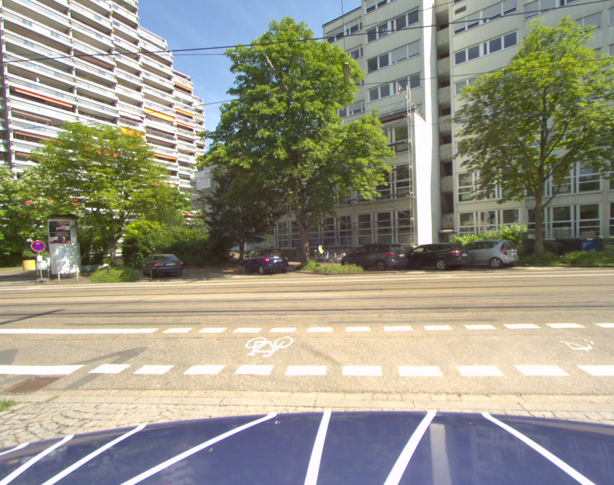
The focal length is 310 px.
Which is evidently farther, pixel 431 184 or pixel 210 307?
pixel 431 184

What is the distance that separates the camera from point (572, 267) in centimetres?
1478

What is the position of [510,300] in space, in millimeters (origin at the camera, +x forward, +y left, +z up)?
(7942, -5548, -1571)

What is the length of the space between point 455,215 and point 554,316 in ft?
80.8

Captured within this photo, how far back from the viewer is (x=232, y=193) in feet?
63.9

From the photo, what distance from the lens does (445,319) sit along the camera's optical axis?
6333 mm

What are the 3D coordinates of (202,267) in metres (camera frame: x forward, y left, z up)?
(24.85, 8.08, -1.97)

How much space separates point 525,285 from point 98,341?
40.9 feet

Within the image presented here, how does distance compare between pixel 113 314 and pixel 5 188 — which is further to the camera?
pixel 5 188

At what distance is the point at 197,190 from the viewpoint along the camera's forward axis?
121 feet

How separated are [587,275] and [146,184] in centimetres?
2481

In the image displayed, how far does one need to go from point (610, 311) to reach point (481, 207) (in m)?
23.4

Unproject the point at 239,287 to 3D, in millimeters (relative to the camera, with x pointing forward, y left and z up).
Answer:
(13454, 2854, -1966)

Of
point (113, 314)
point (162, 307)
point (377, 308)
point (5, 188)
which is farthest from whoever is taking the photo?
point (5, 188)

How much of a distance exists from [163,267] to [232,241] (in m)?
6.32

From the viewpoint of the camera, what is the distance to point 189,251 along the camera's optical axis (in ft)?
81.8

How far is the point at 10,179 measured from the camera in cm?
3672

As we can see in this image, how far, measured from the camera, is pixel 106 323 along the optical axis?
773 cm

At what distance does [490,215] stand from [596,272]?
1966cm

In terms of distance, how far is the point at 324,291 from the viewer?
36.3ft

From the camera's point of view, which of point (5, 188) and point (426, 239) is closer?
point (426, 239)

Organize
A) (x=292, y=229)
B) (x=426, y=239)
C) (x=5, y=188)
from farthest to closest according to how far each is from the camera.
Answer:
(x=5, y=188), (x=292, y=229), (x=426, y=239)

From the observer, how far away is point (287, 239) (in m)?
32.1
